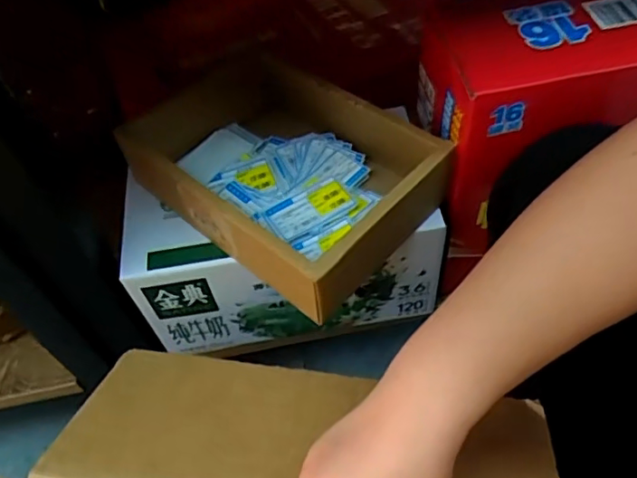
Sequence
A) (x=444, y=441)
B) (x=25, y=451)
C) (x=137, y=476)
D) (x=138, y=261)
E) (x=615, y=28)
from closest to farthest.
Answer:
(x=444, y=441), (x=137, y=476), (x=615, y=28), (x=138, y=261), (x=25, y=451)

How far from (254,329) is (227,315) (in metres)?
0.04

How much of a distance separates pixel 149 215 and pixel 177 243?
0.05m

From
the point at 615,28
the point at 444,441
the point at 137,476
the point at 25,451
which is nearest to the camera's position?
the point at 444,441

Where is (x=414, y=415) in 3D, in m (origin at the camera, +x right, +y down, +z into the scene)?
(0.048, 0.087, 0.278)

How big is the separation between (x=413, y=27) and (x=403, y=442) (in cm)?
54.9

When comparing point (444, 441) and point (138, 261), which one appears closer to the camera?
point (444, 441)

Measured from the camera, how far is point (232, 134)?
0.55 meters

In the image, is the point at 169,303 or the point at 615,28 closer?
the point at 615,28

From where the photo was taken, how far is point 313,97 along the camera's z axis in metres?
0.52

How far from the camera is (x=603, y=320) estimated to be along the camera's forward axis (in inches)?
11.44

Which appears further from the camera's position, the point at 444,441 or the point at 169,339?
the point at 169,339

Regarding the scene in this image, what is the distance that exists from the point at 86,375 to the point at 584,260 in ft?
1.58

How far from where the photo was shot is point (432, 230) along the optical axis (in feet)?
1.57

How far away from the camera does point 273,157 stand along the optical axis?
0.52 meters

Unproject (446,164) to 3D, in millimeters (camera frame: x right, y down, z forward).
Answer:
(104, -61, 457)

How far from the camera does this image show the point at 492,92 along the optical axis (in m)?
0.39

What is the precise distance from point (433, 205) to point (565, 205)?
0.20 meters

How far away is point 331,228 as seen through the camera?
1.560 ft

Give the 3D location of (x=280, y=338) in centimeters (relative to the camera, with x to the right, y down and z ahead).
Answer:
(-3.9, 10.4, 59.0)

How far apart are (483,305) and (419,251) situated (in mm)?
219

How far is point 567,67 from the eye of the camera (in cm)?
39.5

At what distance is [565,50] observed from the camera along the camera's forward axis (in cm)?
40.8
